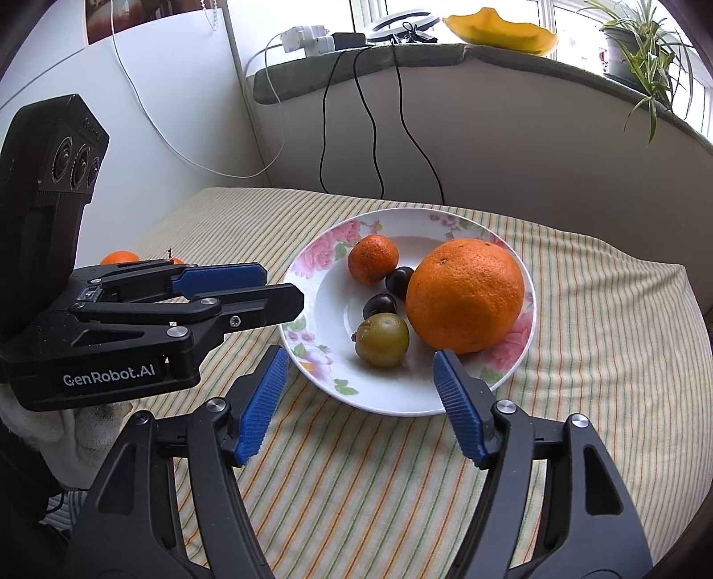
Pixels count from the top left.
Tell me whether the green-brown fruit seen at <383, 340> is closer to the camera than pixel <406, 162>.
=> Yes.
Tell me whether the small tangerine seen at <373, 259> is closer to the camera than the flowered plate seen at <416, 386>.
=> No.
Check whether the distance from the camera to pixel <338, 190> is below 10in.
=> No.
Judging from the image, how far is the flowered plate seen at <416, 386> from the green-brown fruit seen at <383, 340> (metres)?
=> Approximately 0.033m.
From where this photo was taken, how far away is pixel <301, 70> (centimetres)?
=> Approximately 37.8cm.
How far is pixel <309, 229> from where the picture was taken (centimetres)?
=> Approximately 29.5cm.
